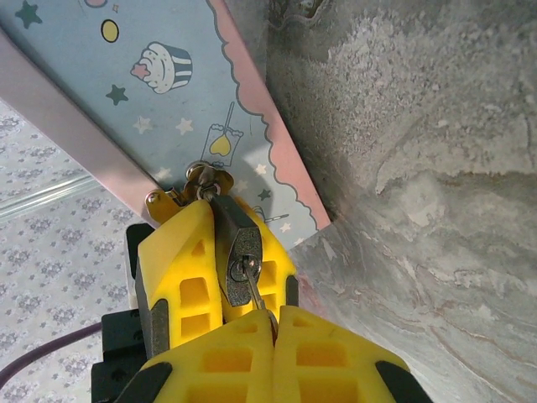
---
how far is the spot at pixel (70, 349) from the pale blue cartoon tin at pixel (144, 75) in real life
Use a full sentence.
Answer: In the real scene, the pale blue cartoon tin at pixel (144, 75) and the spot at pixel (70, 349) are separated by 32.4 inches, point to point.
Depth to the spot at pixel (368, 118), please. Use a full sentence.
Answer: From the look of it, the spot at pixel (368, 118) is 4.6 inches from the camera.
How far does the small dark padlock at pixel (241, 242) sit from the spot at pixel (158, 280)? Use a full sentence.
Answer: Measured point to point, the spot at pixel (158, 280) and the small dark padlock at pixel (241, 242) are 1.2 inches apart.
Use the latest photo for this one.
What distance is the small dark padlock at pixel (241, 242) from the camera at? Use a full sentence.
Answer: The camera is separated from the small dark padlock at pixel (241, 242) by 4.3 inches.
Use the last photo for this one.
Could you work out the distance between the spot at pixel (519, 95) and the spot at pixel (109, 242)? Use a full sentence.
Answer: Going straight from the spot at pixel (519, 95) to the spot at pixel (109, 242) covers 34.2 inches.
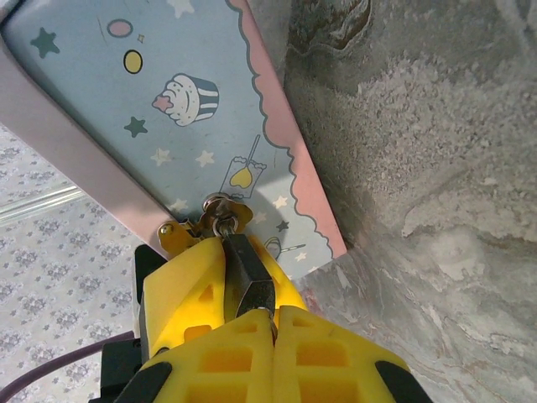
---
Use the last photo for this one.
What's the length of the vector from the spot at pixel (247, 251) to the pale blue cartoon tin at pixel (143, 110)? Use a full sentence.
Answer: Going straight from the spot at pixel (247, 251) to the pale blue cartoon tin at pixel (143, 110) covers 2.2 inches.
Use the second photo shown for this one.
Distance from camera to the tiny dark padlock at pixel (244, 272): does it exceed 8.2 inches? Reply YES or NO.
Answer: NO
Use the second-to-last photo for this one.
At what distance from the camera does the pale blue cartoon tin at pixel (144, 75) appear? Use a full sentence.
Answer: Measured from the camera, the pale blue cartoon tin at pixel (144, 75) is 4.4 inches away.
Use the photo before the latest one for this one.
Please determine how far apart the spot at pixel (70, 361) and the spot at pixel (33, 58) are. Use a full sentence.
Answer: The distance of the spot at pixel (70, 361) from the spot at pixel (33, 58) is about 32.4 inches.
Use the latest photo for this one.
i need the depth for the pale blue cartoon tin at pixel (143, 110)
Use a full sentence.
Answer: In camera coordinates, the pale blue cartoon tin at pixel (143, 110) has a depth of 4.0 inches.
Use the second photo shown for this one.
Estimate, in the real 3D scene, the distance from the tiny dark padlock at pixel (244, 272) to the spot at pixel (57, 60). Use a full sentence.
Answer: From the tiny dark padlock at pixel (244, 272) to the spot at pixel (57, 60) it is 3.1 inches.
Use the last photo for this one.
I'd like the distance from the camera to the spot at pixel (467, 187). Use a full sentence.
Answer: The image puts the spot at pixel (467, 187) at a depth of 3.3 inches.
